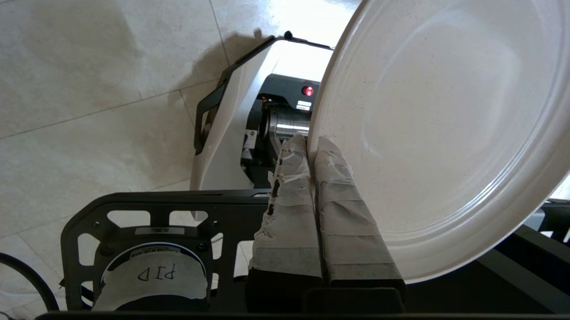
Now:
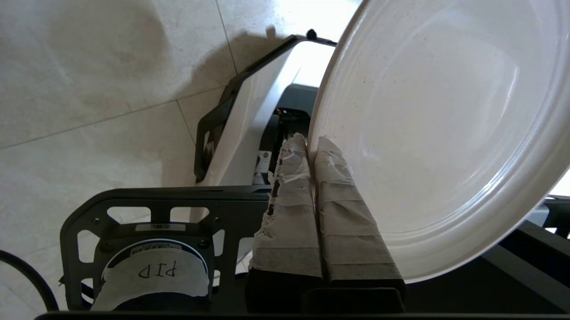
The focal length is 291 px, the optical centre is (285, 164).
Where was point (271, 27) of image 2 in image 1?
[258, 29]
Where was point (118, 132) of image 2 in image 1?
[130, 116]
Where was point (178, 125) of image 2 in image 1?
[180, 111]
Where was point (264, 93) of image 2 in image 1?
[250, 81]
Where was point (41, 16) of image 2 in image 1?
[72, 21]
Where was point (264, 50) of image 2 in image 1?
[250, 48]
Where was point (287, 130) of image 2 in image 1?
[269, 113]
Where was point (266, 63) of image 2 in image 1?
[250, 57]
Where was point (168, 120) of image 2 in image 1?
[172, 107]
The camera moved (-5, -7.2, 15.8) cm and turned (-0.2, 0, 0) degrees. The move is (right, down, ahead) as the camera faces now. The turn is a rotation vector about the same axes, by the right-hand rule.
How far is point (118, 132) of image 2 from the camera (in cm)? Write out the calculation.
Same point in image 1: (130, 116)
Lens distortion: small
Without the rotation = (130, 116) rotated by (0.2, 0, 0) degrees = (130, 115)
Disparity in y = 115 - 132 = -17 px
Pixels from centre = 115 - 164 = -49 px
Depth = (focal length × move down - pixels from centre × move ahead) / disparity = (291 × (-7.2) - (-49) × 15.8) / (-17) = (-2095.2 - (-774.2)) / (-17) = -1321 / (-17) = 77.7 cm
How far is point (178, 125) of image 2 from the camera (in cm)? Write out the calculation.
Same point in image 1: (180, 111)
Lens distortion: small
Without the rotation = (180, 111) rotated by (0.2, 0, 0) degrees = (180, 110)
Disparity in y = 110 - 125 = -15 px
Pixels from centre = 110 - 164 = -54 px
Depth = (focal length × move down - pixels from centre × move ahead) / disparity = (291 × (-7.2) - (-54) × 15.8) / (-15) = (-2095.2 - (-853.2)) / (-15) = -1242 / (-15) = 82.8 cm
